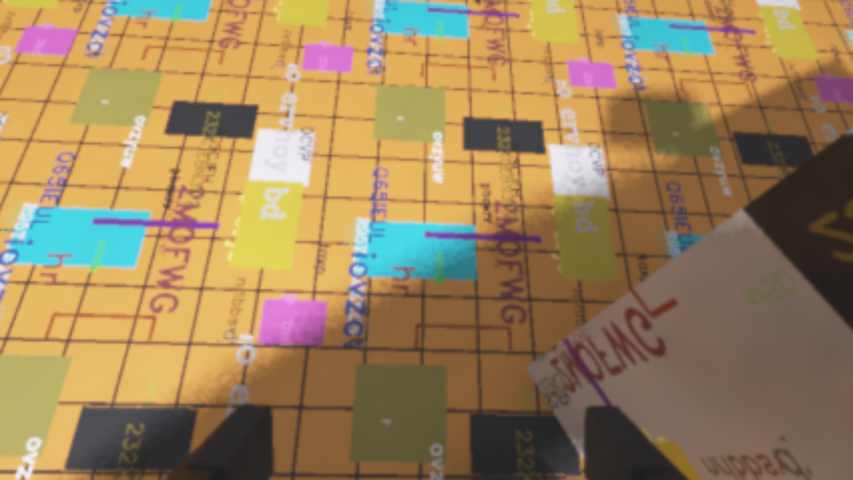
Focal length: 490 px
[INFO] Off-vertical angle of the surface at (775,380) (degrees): 0
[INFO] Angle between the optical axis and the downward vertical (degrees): 25
